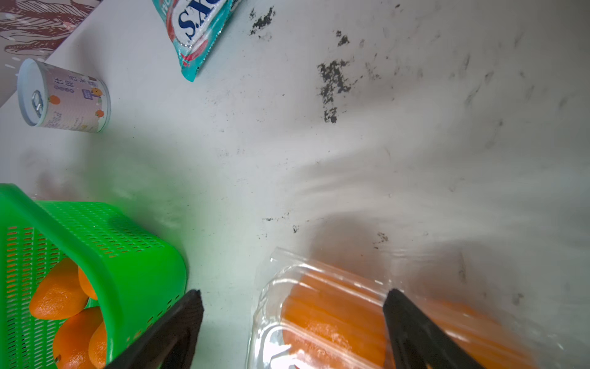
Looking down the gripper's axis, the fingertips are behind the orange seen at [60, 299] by 11.0 cm.
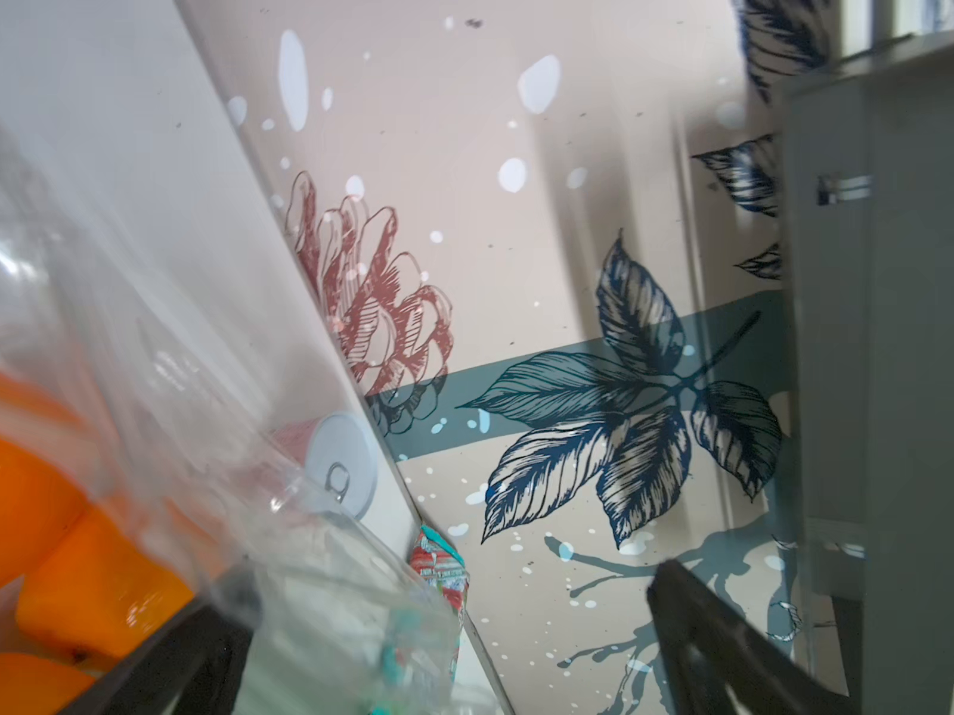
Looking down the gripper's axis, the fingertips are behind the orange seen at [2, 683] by 0.6 cm.
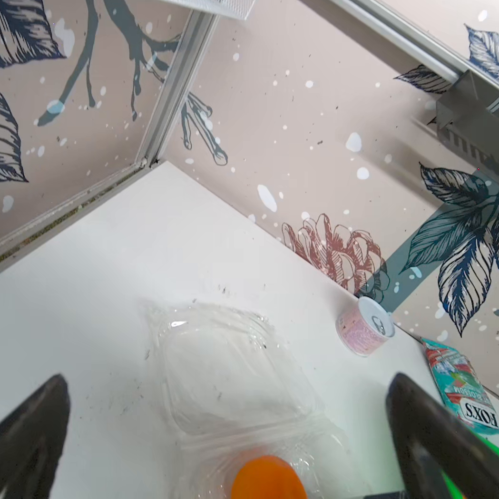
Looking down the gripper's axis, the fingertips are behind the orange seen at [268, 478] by 9.8 cm.
